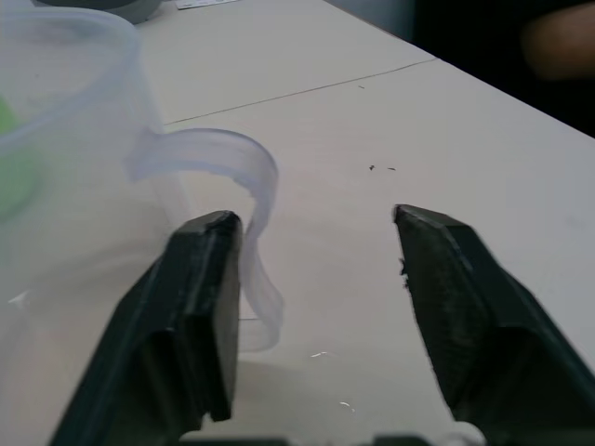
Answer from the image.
Calculate the distance from point <393, 167> to point <326, 97>. Use inches.
Answer:
4.0 in
Answer this for the image: point <378, 94> closer to the camera than point <432, 339>?
Answer:
no
Identify whichever of point <331, 74> and point <133, 300> lies farther from the camera.
Answer:
point <331, 74>
How far away from the viewer does point <459, 346> sit, in inches?
Answer:
2.6 in
What's the camera's distance to point <326, 97>, in inches?
Answer:
10.7 in
At what distance from the camera does point <393, 167> appear, in inches?
Answer:
7.9 in
How far apart are point <331, 74> and point <378, 94> in real space, point to point, in inches?
Answer:
1.8 in
